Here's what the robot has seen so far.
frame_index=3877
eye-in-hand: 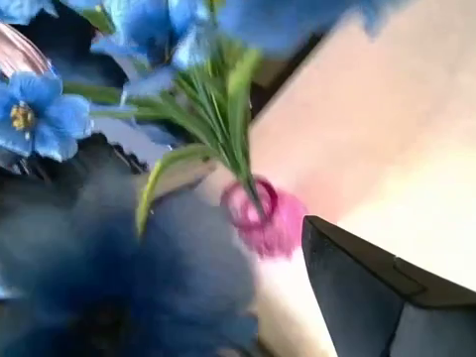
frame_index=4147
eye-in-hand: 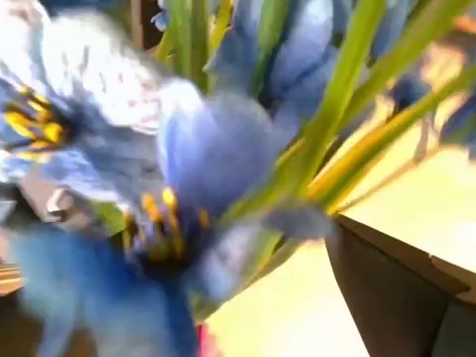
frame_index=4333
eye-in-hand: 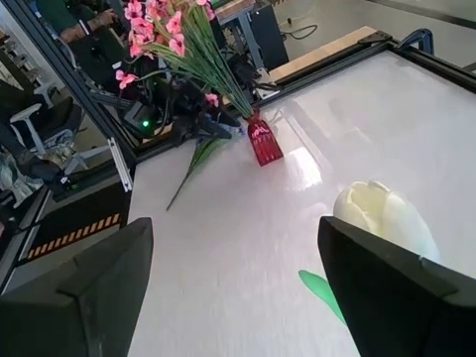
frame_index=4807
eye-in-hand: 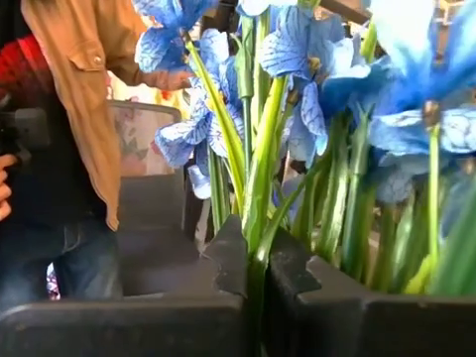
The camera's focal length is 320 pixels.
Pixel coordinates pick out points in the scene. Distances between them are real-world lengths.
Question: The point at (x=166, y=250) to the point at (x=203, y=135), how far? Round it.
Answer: About 1.23 metres, straight-line.

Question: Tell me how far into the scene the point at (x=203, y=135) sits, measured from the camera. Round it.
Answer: Estimated at 0.12 metres.

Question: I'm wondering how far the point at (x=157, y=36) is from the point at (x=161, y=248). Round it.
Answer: My estimate is 1.24 metres.

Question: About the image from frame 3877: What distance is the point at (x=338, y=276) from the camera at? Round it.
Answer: Looks like 0.08 metres.

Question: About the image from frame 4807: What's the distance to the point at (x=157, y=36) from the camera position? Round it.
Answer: It's 0.12 metres away.

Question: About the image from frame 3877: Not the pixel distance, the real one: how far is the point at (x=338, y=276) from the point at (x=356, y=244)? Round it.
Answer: ~0.01 metres

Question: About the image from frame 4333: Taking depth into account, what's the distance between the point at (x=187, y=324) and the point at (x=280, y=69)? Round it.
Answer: I'd say 0.75 metres.

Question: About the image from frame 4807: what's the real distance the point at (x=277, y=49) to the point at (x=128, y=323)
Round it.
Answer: Looks like 0.09 metres.

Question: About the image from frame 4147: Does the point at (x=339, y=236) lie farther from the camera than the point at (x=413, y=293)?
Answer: yes

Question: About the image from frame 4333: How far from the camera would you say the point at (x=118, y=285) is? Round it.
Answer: Close to 0.07 metres.

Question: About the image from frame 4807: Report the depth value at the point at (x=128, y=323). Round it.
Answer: About 0.03 metres from the camera.

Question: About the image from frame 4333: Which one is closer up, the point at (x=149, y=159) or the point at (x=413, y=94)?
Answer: Going with the point at (x=413, y=94).

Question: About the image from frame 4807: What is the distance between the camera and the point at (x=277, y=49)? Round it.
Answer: The camera is 0.10 metres from the point at (x=277, y=49).

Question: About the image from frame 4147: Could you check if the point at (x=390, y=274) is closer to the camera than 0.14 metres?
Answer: yes

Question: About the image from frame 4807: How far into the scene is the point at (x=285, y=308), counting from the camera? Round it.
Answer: Roughly 0.06 metres.

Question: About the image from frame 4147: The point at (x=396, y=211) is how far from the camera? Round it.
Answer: That's 0.37 metres.

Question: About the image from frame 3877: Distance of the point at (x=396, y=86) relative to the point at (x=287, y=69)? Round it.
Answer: That's roughly 0.11 metres.

